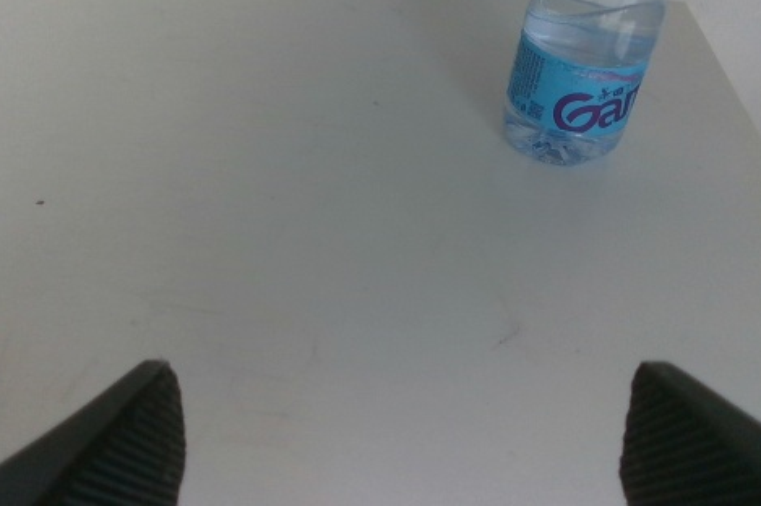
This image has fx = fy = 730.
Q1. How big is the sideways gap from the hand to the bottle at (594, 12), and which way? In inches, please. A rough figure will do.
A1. 4 inches right or so.

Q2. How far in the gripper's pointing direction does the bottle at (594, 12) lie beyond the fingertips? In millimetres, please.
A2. Estimated 260 millimetres.

